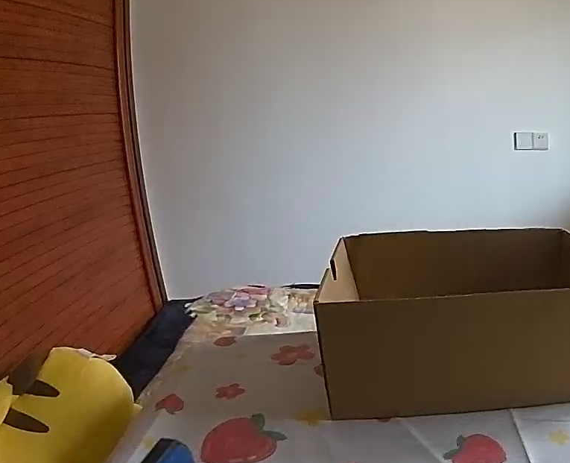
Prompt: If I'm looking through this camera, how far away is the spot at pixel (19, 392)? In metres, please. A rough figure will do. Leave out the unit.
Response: 0.6

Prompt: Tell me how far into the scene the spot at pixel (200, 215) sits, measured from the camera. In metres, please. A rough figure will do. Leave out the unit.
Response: 2.3

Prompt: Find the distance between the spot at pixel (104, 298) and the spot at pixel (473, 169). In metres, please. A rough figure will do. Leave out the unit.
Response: 1.7

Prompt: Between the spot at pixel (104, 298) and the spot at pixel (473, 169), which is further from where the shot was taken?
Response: spot at pixel (473, 169)

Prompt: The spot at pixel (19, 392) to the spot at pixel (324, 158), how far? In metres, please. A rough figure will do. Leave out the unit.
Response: 1.7

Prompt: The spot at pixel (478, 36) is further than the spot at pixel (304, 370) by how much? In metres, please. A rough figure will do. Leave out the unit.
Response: 1.3

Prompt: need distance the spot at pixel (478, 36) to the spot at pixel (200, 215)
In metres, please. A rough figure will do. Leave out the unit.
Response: 1.6

